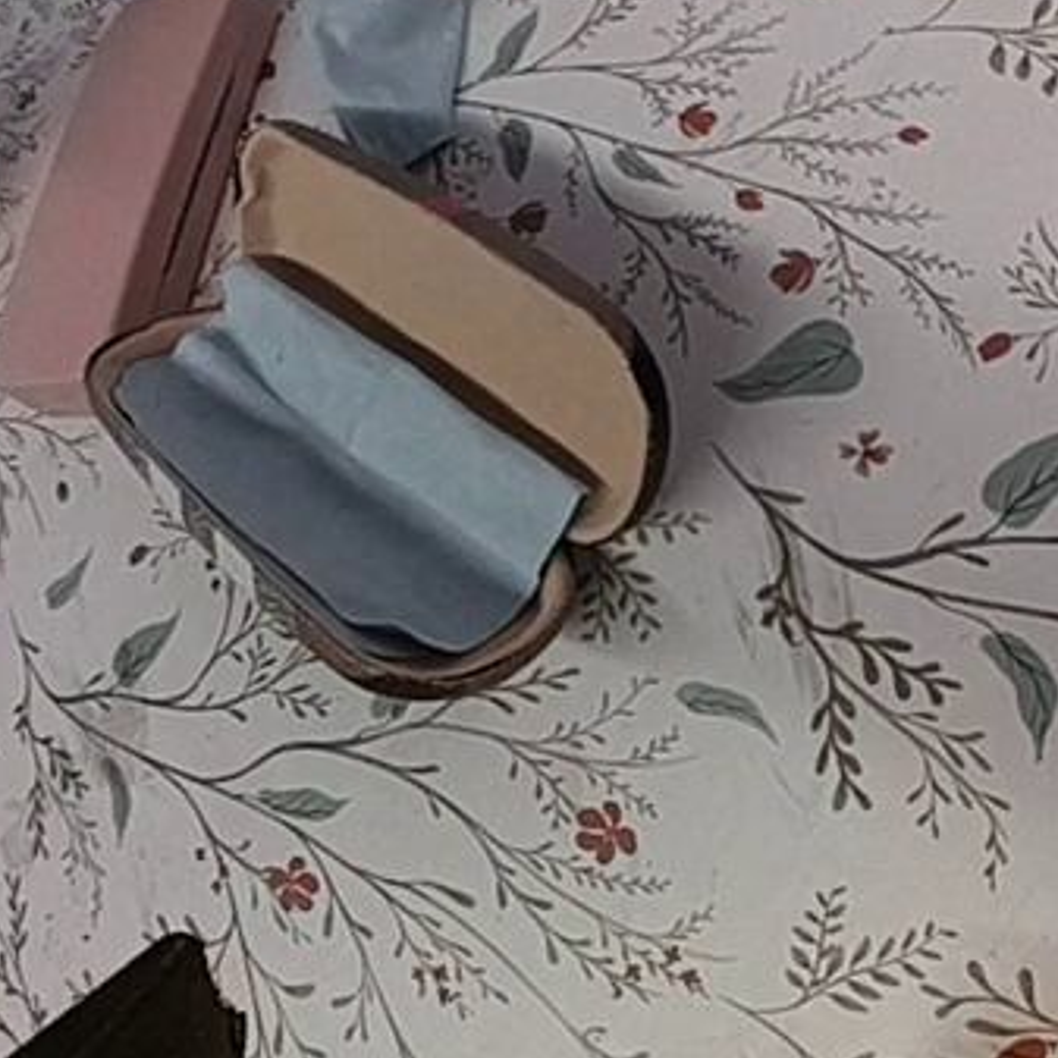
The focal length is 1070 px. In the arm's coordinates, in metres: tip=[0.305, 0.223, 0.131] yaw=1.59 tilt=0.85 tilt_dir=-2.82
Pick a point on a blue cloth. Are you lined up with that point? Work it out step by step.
Blue cloth: at (387, 17)
Where the gripper would land if it went straight down: (879, 904)
Gap right in the image ≈ -0.118 m
Gap up in the image ≈ 0.245 m
Image right, in the arm's axes = (cos(yaw), sin(yaw)) = (cos(1.59), sin(1.59)) = (-0.019, 1.000)
Image up, in the arm's axes = (-sin(yaw), cos(yaw)) = (-1.000, -0.019)
Move = gap right × image right + gap up × image up = -0.118 × (-0.019, 1.000) + 0.245 × (-1.000, -0.019) = (-0.243, -0.123) m
Target = tip + move = (0.305, 0.223) + (-0.243, -0.123) = (0.062, 0.100) m
Length of the move = √((-0.243)² + (-0.123)²) = 0.272 m
Lined up (within 0.02 m)? 0.272 ≥ 0.02, so no
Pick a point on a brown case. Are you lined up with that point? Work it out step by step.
Brown case: at (525, 346)
Where the gripper would land if it went straight down: (879, 904)
Gap right in the image ≈ -0.069 m
Gap up in the image ≈ 0.125 m
Image right, in the arm's axes = (cos(yaw), sin(yaw)) = (cos(1.59), sin(1.59)) = (-0.019, 1.000)
Image up, in the arm's axes = (-sin(yaw), cos(yaw)) = (-1.000, -0.019)
Move = gap right × image right + gap up × image up = -0.069 × (-0.019, 1.000) + 0.125 × (-1.000, -0.019) = (-0.124, -0.071) m
Target = tip + move = (0.305, 0.223) + (-0.124, -0.071) = (0.181, 0.152) m
Length of the move = √((-0.124)² + (-0.071)²) = 0.143 m
Lined up (within 0.02 m)? 0.143 ≥ 0.02, so no
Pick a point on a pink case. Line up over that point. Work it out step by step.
Pink case: at (130, 199)
Where the gripper would land if it went straight down: (879, 904)
Gap right in the image ≈ -0.210 m
Gap up in the image ≈ 0.203 m
Image right, in the arm's axes = (cos(yaw), sin(yaw)) = (cos(1.59), sin(1.59)) = (-0.019, 1.000)
Image up, in the arm's axes = (-sin(yaw), cos(yaw)) = (-1.000, -0.019)
Move = gap right × image right + gap up × image up = -0.210 × (-0.019, 1.000) + 0.203 × (-1.000, -0.019) = (-0.199, -0.214) m
Target = tip + move = (0.305, 0.223) + (-0.199, -0.214) = (0.106, 0.009) m
Length of the move = √((-0.199)² + (-0.214)²) = 0.292 m
Lined up before the move (within 0.02 m)? 0.292 ≥ 0.02, so no
